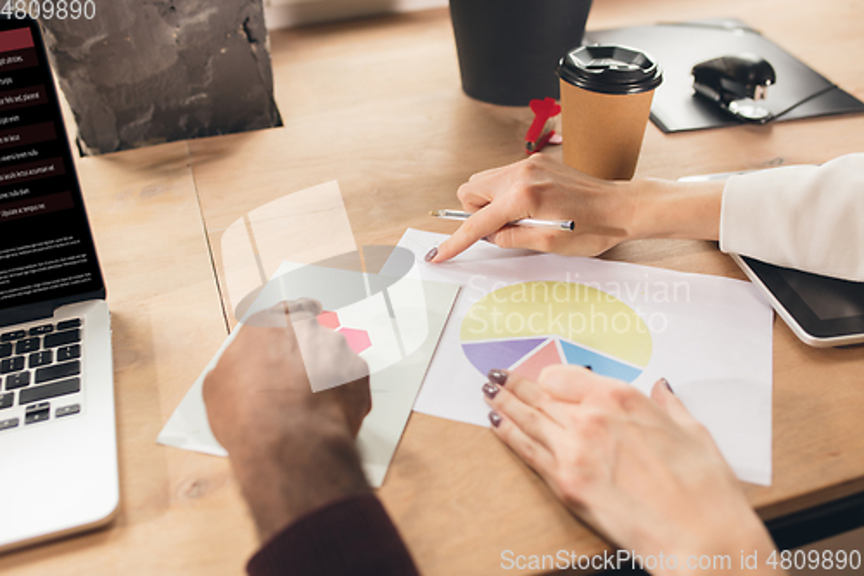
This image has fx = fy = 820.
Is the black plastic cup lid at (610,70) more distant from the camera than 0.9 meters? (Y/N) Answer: N
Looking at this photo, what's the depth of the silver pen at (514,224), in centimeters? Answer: Roughly 65.4 centimeters.
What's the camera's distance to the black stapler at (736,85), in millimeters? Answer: Somewhere near 826 millimeters.
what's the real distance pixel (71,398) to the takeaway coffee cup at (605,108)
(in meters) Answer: Looks like 0.470 meters.
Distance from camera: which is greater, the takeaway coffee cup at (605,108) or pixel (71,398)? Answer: The takeaway coffee cup at (605,108) is further away.
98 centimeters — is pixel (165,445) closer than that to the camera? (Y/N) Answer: Y
